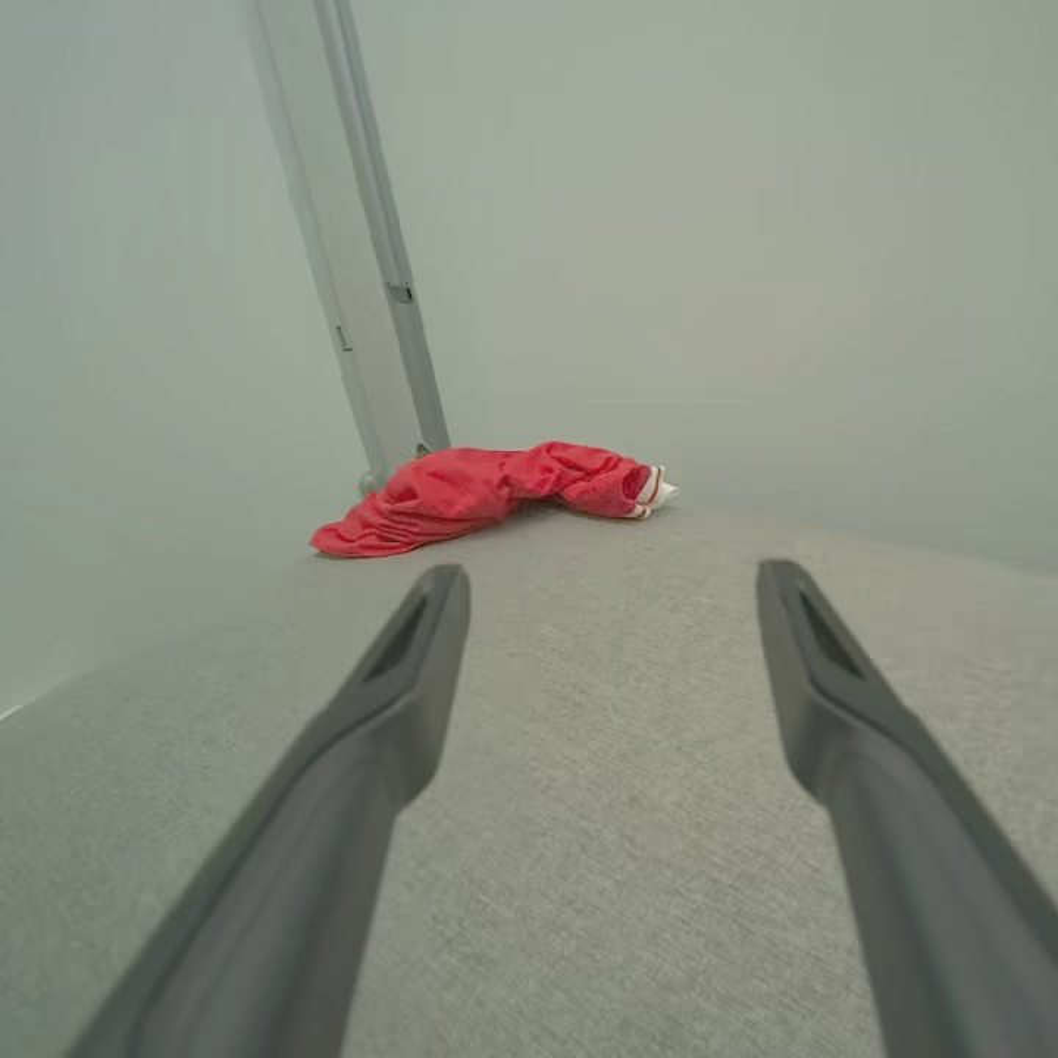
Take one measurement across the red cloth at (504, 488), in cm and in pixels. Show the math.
Real size ≈ 24.3 cm
Edge pixels: (349, 513), (649, 465)
Size in the image = √((649 − 349)² + (513 − 465)²) = 304 px
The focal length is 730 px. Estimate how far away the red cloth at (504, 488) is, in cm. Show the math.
Distance from the camera = focal length × real size ÷ size in the image = 730 × 24.3 ÷ 304 = 58.4 cm
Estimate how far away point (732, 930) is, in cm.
23.5
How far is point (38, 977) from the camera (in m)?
0.276
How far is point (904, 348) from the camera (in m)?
0.677
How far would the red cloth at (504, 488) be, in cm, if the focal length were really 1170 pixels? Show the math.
Distance from the camera = focal length × real size ÷ size in the image = 1170 × 24.3 ÷ 304 = 93.5 cm
